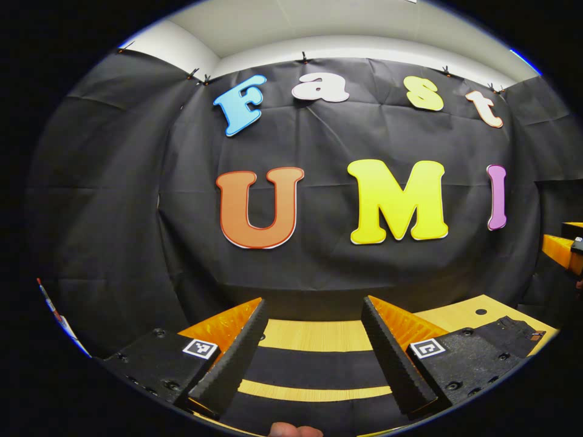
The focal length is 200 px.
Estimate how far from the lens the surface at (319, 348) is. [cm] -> 42.2 cm
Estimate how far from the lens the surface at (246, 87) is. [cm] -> 67.4 cm
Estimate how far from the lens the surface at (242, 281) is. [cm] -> 65.4 cm
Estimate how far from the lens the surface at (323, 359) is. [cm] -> 32.0 cm
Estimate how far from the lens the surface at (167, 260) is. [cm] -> 62.9 cm
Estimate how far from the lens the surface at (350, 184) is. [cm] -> 60.5 cm
